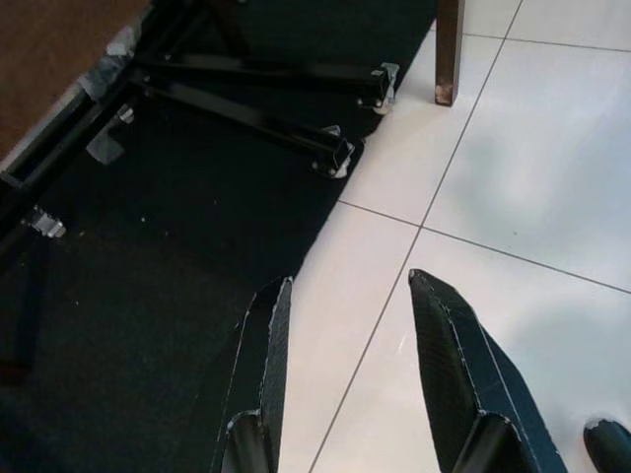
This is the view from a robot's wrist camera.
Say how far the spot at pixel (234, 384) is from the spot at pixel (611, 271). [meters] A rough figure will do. 0.74 meters
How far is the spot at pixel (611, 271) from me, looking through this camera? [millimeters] 631 millimeters
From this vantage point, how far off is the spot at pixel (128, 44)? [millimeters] 954 millimeters
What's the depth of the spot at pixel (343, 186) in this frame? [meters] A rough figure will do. 0.83 meters
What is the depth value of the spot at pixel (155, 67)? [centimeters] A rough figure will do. 96 centimeters
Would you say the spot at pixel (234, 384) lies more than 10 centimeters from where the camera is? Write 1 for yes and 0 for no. 0
